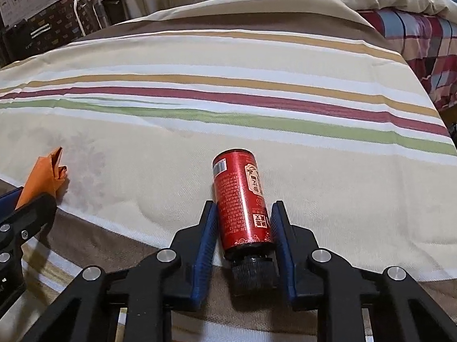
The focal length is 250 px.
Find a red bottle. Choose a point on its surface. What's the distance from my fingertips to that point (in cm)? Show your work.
Where the fingertips would meet: at (247, 216), depth ≈ 12.9 cm
Red bottle: at (247, 243), depth ≈ 9.6 cm
Forward = object depth - fingertip depth = 9.6 - 12.9 = -3.3 cm
Right of the fingertips ≈ 0.0 cm
Down from the fingertips ≈ 0.2 cm
Total distance = √(forward² + right² + down²) = √((-3.3)² + 0.0² + 0.2²) = 3.3 cm
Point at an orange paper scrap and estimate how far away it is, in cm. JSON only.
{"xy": [47, 176], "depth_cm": 12.1}
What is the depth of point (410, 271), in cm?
9.6
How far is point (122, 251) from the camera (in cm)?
11.4
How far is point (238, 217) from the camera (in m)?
0.10
